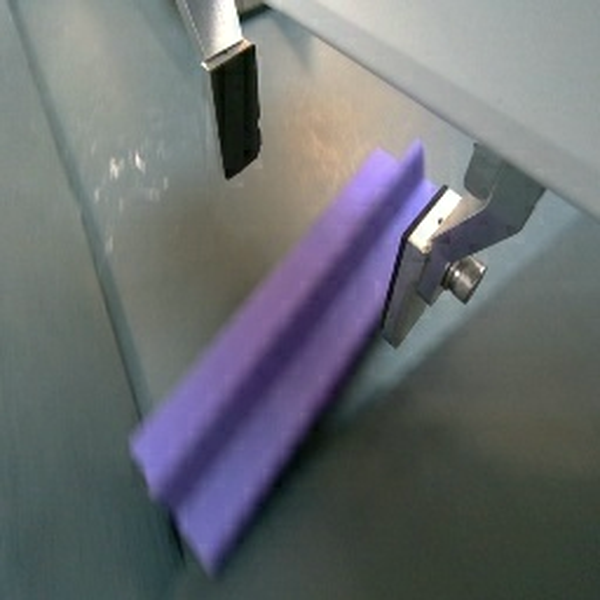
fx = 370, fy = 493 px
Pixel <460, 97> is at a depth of 0.064 m.
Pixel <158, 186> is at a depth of 0.220 m.
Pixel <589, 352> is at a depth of 0.128 m.
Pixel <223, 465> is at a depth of 0.122 m.
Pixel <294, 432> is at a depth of 0.126 m.
